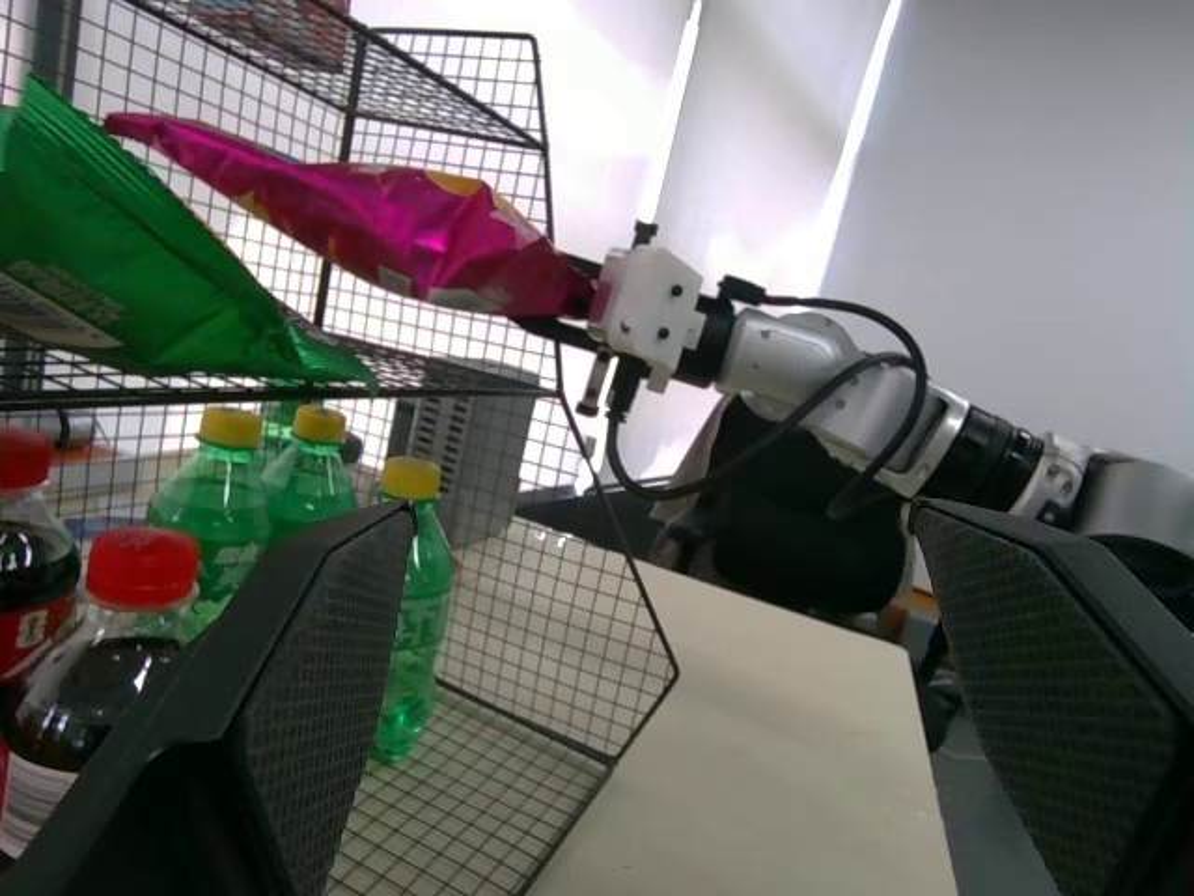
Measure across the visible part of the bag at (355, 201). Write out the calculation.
Physical size ≈ 3.9 cm
Edge pixels: (341, 267), (363, 165)
Size in the image = √((363 − 341)² + (267 − 165)²) = 104 px
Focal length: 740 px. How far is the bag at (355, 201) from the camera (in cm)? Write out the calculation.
Depth = focal length × physical size ÷ size in the image = 740 × 3.9 ÷ 104 = 27.8 cm
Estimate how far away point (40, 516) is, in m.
0.28
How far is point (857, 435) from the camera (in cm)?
36.4
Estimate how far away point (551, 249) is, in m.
0.33
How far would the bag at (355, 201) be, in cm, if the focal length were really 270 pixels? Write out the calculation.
Depth = focal length × physical size ÷ size in the image = 270 × 3.9 ÷ 104 = 10.1 cm
